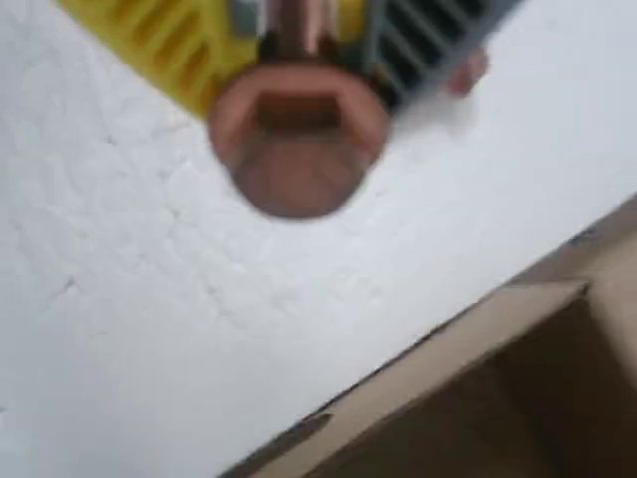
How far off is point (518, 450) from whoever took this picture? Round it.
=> 9 inches
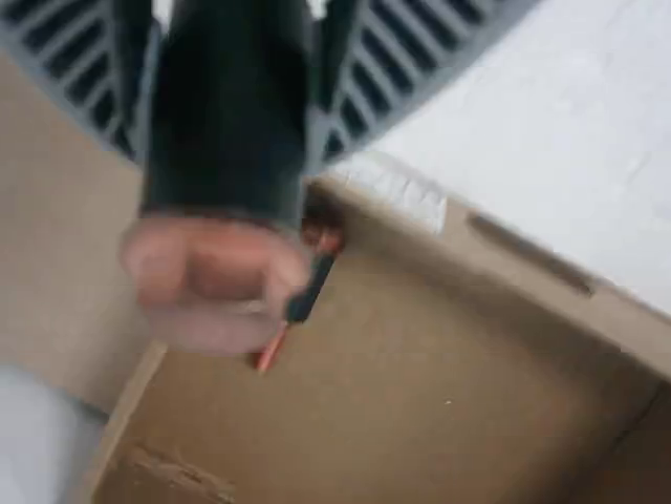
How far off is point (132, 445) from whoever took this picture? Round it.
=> 11 inches
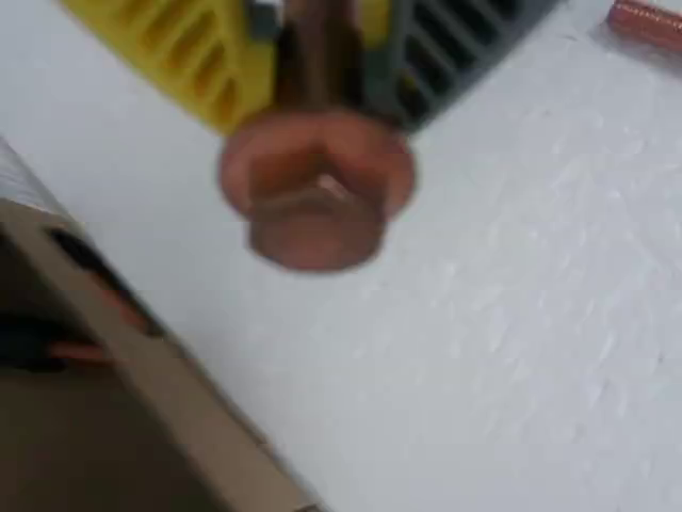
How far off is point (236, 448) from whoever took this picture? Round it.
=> 11 inches
